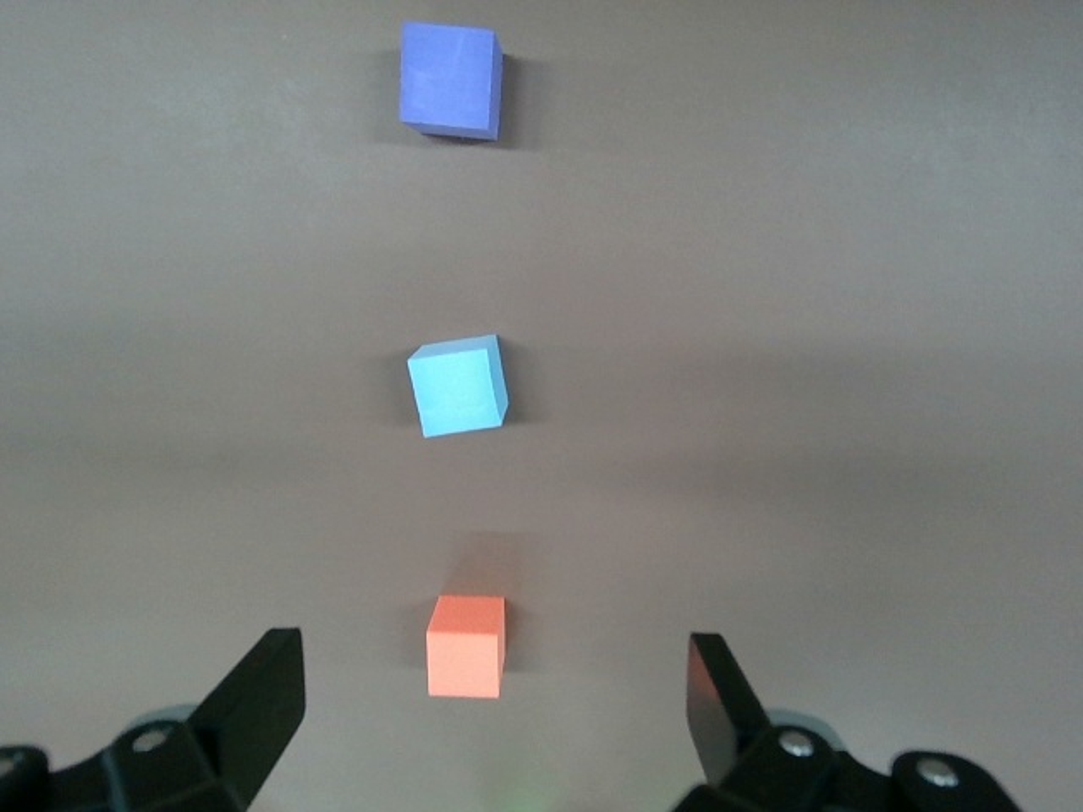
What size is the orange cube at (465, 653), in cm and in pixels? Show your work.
Actual size ≈ 8.7 cm
Endpoints: (463, 698), (468, 595)
Size in pixels = √((468 - 463)² + (698 - 595)²) = 103 px
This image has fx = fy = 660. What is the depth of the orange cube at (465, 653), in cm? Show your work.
Distance from the camera = focal length × actual size / size in pixels = 660 × 8.7 / 103 = 55.7 cm
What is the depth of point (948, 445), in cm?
55.1
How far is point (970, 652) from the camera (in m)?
0.605
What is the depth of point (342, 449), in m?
0.564
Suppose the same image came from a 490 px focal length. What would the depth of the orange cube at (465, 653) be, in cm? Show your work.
Distance from the camera = focal length × actual size / size in pixels = 490 × 8.7 / 103 = 41.4 cm
